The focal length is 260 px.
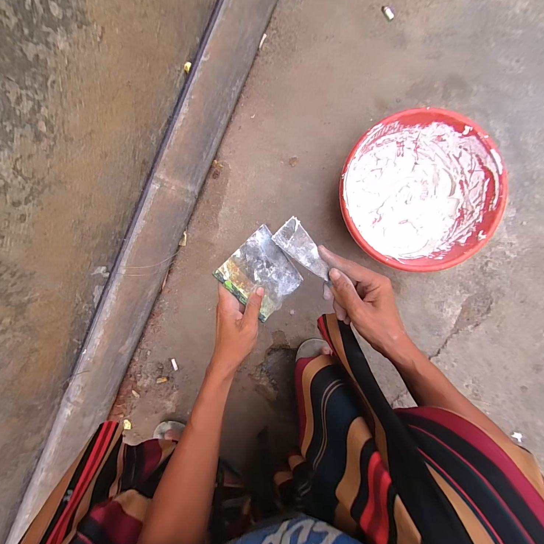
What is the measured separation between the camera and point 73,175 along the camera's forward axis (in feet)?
1.074

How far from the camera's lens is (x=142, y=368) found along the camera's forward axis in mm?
566

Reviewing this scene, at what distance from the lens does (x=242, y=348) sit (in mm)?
332

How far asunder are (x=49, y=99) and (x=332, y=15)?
1.787 feet

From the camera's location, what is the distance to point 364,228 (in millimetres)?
518

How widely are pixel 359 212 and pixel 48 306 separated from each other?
546 millimetres

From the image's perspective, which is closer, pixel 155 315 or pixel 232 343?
pixel 232 343

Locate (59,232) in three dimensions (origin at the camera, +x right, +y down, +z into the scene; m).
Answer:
(-0.283, -0.052, 0.341)

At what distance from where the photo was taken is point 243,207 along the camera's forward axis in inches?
21.09

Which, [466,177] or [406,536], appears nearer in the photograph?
[406,536]

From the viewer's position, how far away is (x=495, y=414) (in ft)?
1.748

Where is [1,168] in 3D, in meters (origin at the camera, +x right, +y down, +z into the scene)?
(-0.261, -0.100, 0.246)

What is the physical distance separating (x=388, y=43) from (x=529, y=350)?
2.198 ft

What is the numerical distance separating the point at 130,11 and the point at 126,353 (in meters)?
0.522

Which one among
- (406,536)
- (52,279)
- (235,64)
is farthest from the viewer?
(235,64)

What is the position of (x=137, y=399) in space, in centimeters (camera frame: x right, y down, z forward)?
(-29.9, 28.2, 57.4)

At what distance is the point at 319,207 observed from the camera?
529 mm

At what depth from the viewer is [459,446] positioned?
17.2 cm

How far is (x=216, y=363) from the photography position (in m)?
0.335

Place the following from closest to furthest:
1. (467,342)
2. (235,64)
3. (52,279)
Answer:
(52,279) → (235,64) → (467,342)

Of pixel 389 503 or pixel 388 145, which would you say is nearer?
pixel 389 503

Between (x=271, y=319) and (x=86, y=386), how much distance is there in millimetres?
368

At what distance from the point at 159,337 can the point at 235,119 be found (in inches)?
19.10
